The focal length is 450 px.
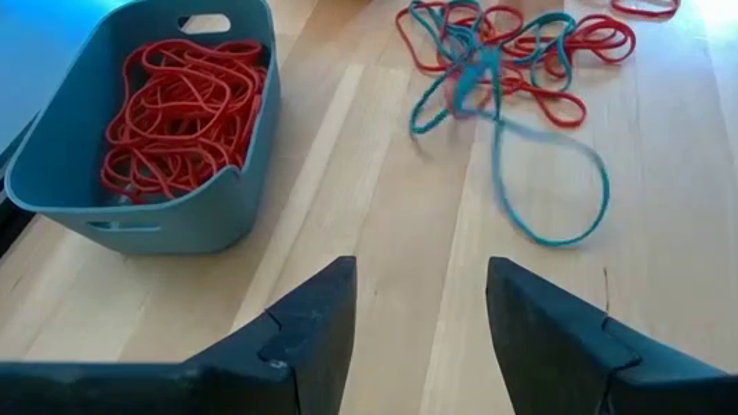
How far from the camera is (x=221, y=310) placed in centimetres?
22.4

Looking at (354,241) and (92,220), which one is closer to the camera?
(92,220)

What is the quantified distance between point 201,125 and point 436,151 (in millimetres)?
138

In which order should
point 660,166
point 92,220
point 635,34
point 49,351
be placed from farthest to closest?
1. point 635,34
2. point 660,166
3. point 49,351
4. point 92,220

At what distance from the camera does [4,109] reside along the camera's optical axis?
1622mm

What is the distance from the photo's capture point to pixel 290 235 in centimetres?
24.3

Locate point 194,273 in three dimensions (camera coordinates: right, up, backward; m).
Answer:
(-0.090, -0.034, -0.237)

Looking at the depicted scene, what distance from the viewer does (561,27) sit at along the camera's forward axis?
313mm

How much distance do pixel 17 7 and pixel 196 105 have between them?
7.810ft

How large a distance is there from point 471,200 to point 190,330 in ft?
0.51

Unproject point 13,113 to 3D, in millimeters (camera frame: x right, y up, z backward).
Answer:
(-1252, 331, -1609)

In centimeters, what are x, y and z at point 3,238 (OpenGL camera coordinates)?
(-20.3, -1.7, -25.6)

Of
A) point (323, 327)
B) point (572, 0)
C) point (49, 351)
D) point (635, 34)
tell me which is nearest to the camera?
point (323, 327)

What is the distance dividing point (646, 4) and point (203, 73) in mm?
312

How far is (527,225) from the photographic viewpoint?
0.23 meters

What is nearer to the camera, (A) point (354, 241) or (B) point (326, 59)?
(A) point (354, 241)

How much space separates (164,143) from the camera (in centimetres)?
25.6

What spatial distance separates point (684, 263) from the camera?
0.21 meters

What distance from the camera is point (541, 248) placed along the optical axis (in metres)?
0.22

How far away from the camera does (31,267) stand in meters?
0.25

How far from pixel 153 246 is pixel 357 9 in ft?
0.77

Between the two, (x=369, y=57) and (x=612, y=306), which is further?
(x=369, y=57)

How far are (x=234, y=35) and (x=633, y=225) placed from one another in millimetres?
256
